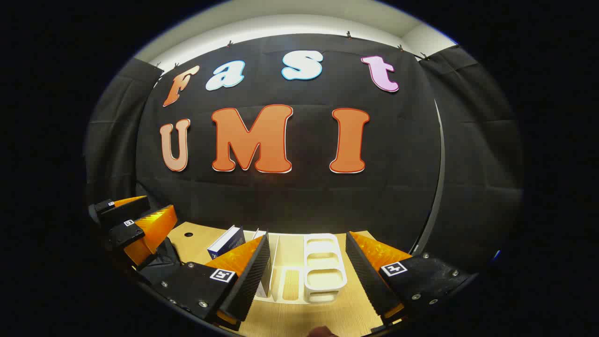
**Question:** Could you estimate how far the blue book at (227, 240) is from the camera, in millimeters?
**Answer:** 309 millimeters, roughly.

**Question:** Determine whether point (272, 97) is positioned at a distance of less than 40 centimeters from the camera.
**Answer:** No.

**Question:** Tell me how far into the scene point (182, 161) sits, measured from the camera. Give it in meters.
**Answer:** Around 0.620 meters.

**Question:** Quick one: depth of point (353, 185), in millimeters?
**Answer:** Around 642 millimeters.

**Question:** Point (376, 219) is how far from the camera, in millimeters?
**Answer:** I'd estimate 696 millimeters.

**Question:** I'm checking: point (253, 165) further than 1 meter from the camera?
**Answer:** No.

